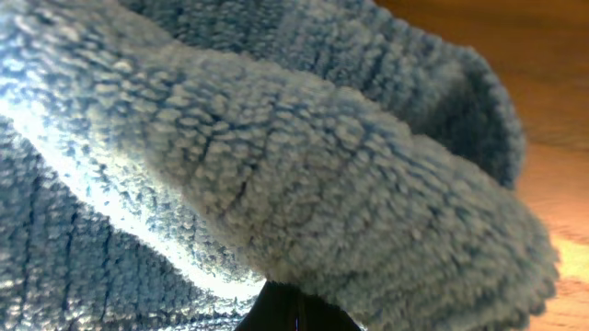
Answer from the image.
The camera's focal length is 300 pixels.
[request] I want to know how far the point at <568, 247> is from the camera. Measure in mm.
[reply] Approximately 92 mm
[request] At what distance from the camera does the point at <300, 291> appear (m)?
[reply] Approximately 0.069 m
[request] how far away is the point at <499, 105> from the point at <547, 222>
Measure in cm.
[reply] Approximately 4.7 cm
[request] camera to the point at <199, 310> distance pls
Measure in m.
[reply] Approximately 0.101 m
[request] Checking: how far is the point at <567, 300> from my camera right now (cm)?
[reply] Approximately 10.3 cm
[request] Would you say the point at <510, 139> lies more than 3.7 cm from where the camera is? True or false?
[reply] True
